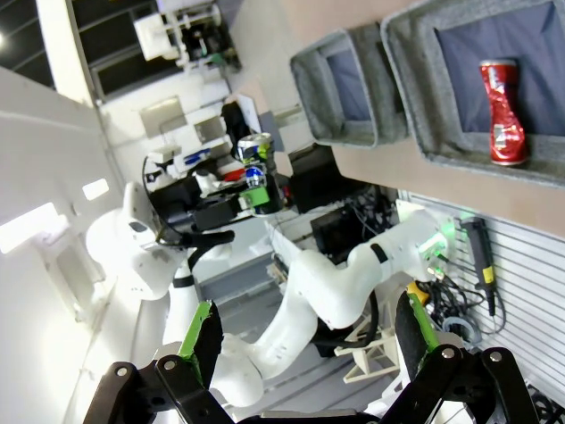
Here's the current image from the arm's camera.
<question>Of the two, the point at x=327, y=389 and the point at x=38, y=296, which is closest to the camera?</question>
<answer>The point at x=38, y=296</answer>
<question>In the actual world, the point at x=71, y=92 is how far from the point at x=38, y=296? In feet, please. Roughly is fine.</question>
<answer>15 ft</answer>
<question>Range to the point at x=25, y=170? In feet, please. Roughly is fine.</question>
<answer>7 ft</answer>
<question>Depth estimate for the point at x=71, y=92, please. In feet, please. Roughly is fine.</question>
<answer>15 ft</answer>
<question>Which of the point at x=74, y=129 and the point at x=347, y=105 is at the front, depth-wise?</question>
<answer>The point at x=347, y=105</answer>
